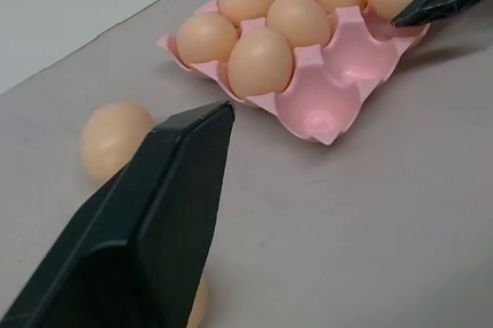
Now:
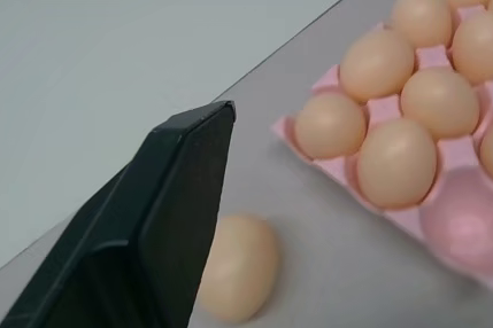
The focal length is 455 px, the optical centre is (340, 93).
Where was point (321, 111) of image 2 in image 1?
[199, 24]
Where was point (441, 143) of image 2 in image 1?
[296, 49]
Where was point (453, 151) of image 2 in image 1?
[305, 54]
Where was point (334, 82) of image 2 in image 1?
[214, 9]
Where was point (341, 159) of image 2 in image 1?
[215, 62]
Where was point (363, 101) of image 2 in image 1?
[237, 23]
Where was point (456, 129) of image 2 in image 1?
[310, 40]
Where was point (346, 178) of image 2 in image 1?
[218, 76]
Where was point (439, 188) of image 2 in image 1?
[293, 83]
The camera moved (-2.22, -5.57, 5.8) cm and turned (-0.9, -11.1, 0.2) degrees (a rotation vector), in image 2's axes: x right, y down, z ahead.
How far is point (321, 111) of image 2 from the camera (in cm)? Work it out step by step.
Match in image 1: (199, 24)
Lens distortion: small
With the camera's turn undone = (199, 24) rotated by (0.9, 11.1, -0.2) degrees = (291, 20)
Disparity in y = 20 - 111 = -91 px
Pixels from centre = 20 - 93 = -73 px
Depth = (focal length * move down - pixels from centre * move ahead) / disparity = (455 * (-5.57) - (-73) * 5.8) / (-91) = (-2534.35 - (-423.4)) / (-91) = -2110.95 / (-91) = 23.2 cm
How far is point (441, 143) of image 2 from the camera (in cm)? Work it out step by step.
Match in image 1: (296, 49)
Lens distortion: small
With the camera's turn undone = (296, 49) rotated by (0.9, 11.1, -0.2) degrees = (384, 42)
Disparity in y = 42 - 143 = -101 px
Pixels from centre = 42 - 93 = -51 px
Depth = (focal length * move down - pixels from centre * move ahead) / disparity = (455 * (-5.57) - (-51) * 5.8) / (-101) = (-2534.35 - (-295.8)) / (-101) = -2238.55 / (-101) = 22.2 cm
